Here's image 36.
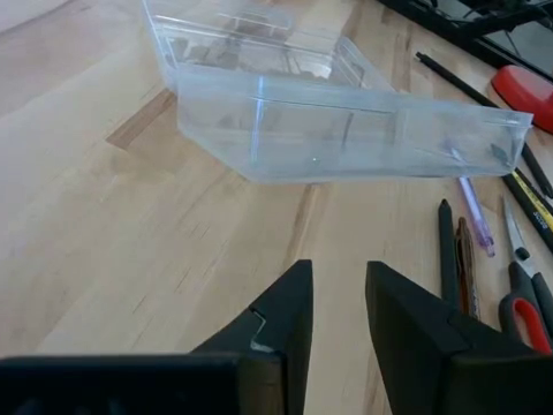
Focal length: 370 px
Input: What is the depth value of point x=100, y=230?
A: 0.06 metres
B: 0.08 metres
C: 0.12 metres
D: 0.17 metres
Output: D: 0.17 metres
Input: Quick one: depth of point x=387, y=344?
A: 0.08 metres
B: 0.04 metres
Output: A: 0.08 metres
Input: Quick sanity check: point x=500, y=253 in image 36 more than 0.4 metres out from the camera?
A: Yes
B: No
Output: B: No
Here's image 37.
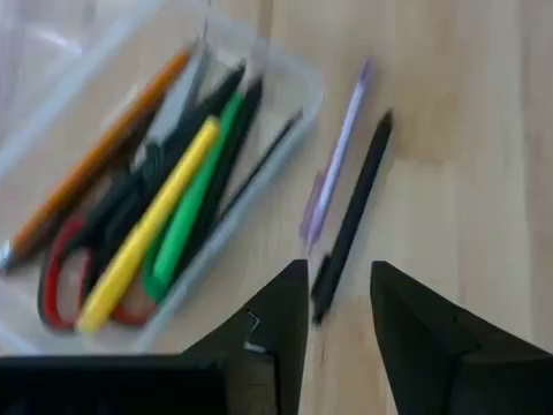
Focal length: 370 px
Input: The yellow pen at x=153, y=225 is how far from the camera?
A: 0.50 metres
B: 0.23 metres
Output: B: 0.23 metres
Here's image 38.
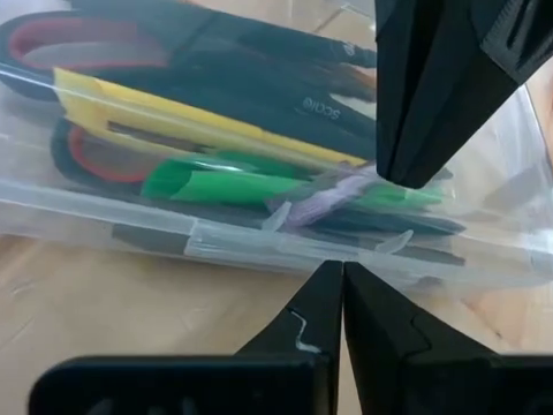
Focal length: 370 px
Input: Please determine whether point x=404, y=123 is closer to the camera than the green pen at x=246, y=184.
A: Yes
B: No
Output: A: Yes
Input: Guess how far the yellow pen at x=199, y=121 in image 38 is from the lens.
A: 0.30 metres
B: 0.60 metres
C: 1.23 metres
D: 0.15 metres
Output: D: 0.15 metres
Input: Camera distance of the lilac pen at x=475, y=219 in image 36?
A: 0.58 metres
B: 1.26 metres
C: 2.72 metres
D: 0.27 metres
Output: D: 0.27 metres
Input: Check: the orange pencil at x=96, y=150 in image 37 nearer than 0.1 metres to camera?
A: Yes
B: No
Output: B: No
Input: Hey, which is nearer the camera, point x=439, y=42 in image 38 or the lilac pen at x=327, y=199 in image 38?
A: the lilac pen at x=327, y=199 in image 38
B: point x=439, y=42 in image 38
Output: B: point x=439, y=42 in image 38
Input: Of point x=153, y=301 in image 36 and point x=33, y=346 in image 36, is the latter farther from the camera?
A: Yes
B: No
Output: B: No
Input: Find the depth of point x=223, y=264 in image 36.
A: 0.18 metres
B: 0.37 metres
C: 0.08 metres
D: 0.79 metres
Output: A: 0.18 metres
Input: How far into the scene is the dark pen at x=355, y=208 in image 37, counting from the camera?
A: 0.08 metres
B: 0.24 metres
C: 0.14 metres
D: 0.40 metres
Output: B: 0.24 metres
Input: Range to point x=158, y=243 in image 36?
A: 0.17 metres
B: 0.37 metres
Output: A: 0.17 metres
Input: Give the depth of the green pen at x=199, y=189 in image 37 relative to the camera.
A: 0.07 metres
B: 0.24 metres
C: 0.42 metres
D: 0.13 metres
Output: B: 0.24 metres
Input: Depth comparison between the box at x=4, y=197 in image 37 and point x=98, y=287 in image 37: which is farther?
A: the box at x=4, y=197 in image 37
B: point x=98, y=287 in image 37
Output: A: the box at x=4, y=197 in image 37
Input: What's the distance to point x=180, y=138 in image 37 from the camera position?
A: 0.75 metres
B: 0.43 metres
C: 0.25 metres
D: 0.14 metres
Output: C: 0.25 metres
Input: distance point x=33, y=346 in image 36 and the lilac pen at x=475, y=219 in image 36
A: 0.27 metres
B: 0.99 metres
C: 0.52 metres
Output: A: 0.27 metres
